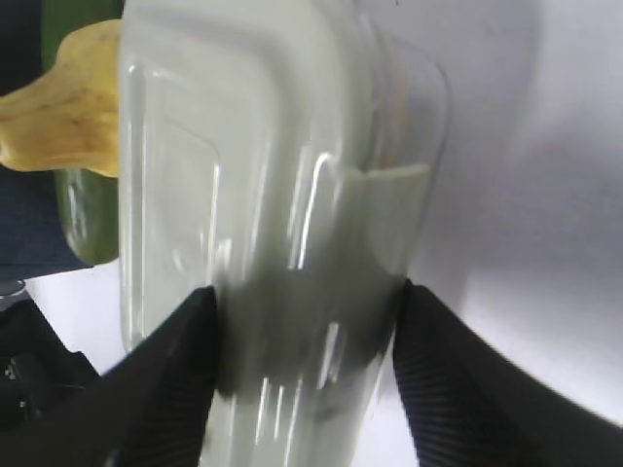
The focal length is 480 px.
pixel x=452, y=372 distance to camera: 8.1 cm
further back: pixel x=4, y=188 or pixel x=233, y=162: Pixel x=4, y=188
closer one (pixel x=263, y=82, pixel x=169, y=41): Pixel x=263, y=82
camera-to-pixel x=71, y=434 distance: 6.1 cm
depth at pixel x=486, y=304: 13.1 cm
